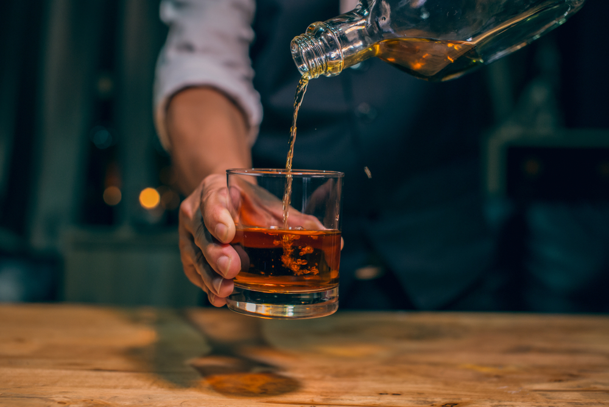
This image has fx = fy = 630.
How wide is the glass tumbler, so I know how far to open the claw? About 7.2 cm
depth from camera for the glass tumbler About 41.0 cm
